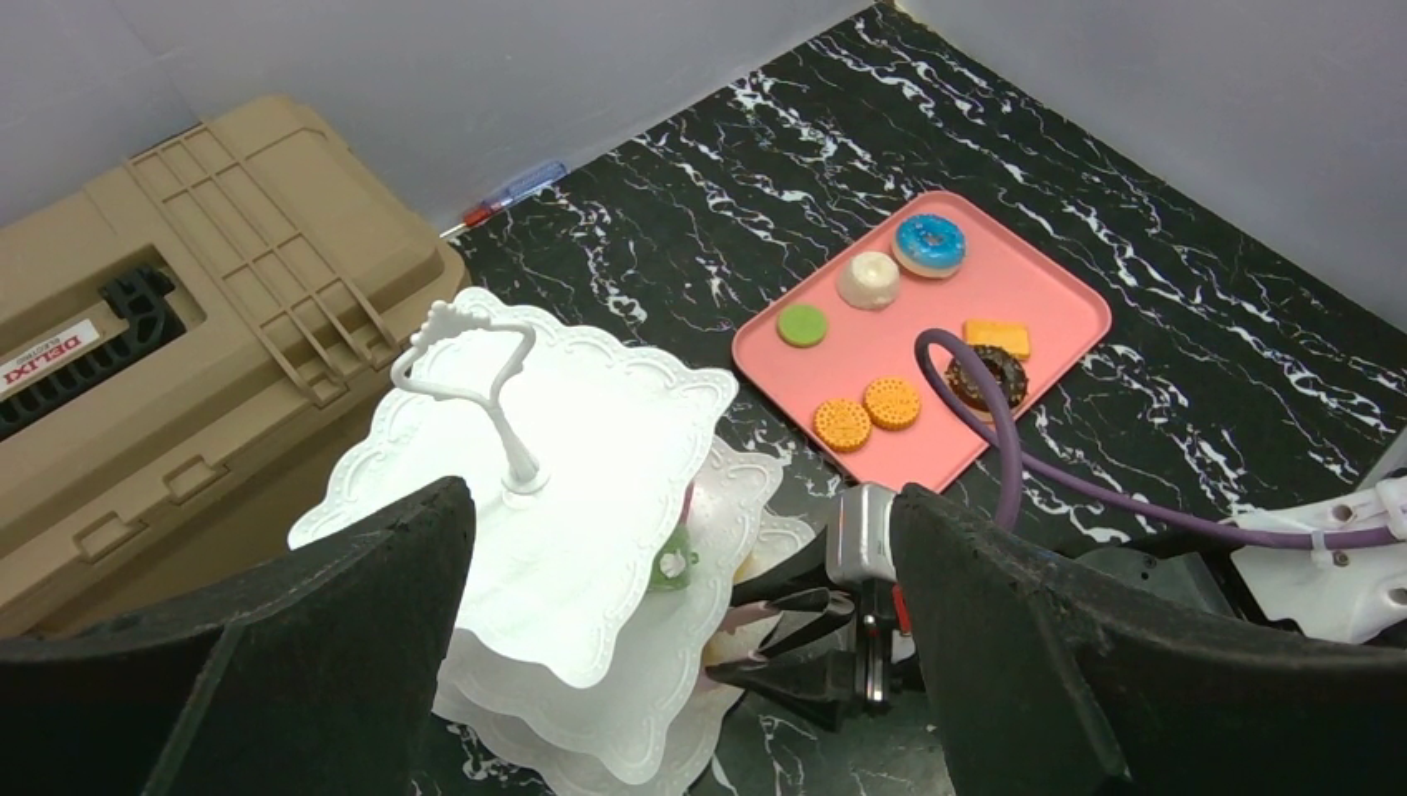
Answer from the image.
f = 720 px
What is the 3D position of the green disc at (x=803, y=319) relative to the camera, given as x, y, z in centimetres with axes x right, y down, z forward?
(10.3, -7.8, 65.3)
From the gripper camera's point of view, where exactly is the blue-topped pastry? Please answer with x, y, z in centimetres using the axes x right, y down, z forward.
(22.5, -15.1, 67.1)
